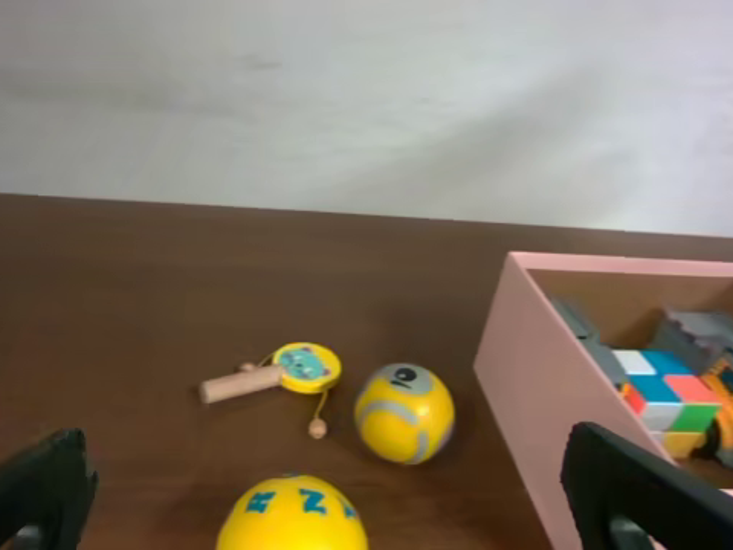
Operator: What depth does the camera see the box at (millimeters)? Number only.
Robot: 278
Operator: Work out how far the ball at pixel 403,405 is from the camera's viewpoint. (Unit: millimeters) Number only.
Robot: 275
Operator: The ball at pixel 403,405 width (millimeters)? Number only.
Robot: 55
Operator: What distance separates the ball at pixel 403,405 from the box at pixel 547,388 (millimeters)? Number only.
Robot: 82
